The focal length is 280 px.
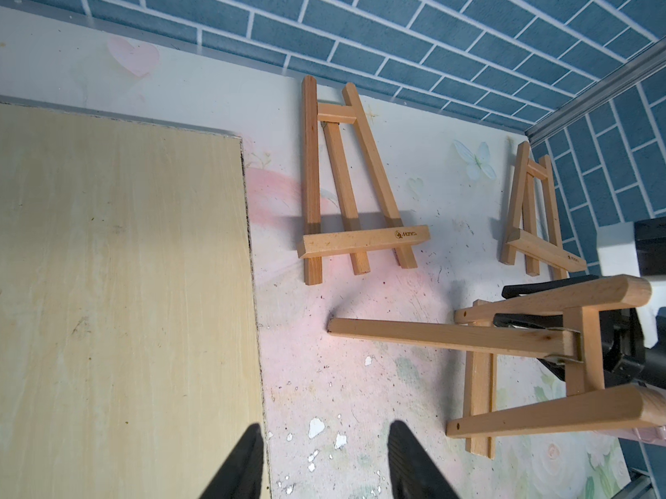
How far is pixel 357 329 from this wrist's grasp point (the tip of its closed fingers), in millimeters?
227

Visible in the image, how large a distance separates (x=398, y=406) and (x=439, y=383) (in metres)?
0.080

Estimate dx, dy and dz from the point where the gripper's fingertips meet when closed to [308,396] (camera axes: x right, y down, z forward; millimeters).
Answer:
(-27, 107, 227)

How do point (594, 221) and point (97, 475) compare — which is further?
point (594, 221)

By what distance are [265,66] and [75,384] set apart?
1.437 ft

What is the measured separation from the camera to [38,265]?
23.7 cm

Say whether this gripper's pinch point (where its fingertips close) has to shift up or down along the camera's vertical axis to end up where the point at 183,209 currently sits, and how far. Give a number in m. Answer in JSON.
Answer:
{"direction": "up", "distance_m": 0.096}

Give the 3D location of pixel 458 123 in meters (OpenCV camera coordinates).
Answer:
(0.256, -0.239, 0.593)

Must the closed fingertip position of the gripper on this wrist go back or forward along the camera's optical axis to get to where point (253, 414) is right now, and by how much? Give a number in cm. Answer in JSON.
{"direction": "forward", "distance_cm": 18.1}

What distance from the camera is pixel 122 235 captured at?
27.1cm

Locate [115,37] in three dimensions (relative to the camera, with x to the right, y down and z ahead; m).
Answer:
(-0.258, -0.235, 0.340)

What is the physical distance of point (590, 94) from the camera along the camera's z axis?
2.077 feet

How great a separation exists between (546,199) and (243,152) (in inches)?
25.33

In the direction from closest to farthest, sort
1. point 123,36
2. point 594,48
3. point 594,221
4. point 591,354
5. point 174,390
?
point 591,354 < point 174,390 < point 123,36 < point 594,48 < point 594,221

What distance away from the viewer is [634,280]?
0.627 ft

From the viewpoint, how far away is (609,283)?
0.200 m

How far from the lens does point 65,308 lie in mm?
237

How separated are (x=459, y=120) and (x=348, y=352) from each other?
1.646ft

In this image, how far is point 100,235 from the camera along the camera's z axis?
264 millimetres

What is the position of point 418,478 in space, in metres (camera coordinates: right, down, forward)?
(0.021, 0.052, 0.064)

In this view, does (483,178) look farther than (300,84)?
Yes

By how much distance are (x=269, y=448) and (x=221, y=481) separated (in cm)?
27.0

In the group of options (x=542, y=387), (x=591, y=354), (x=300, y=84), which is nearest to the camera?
(x=591, y=354)

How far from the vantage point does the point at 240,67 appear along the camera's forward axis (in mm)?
403

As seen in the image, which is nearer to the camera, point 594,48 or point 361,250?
point 361,250

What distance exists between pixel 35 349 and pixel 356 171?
408mm

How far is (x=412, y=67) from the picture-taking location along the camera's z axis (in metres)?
0.502
